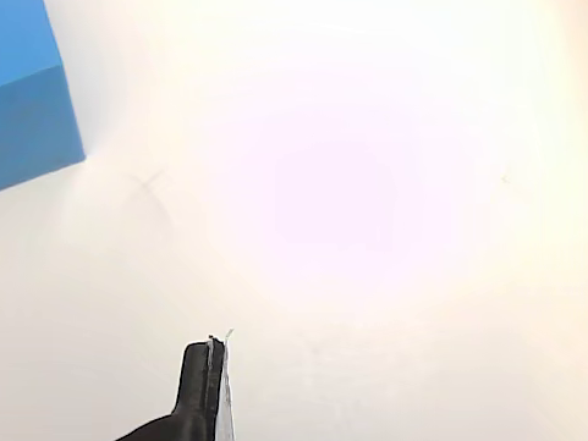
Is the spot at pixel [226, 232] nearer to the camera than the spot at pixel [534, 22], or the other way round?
spot at pixel [226, 232]
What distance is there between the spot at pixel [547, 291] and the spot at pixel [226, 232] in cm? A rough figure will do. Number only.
10
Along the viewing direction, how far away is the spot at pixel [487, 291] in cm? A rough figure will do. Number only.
24
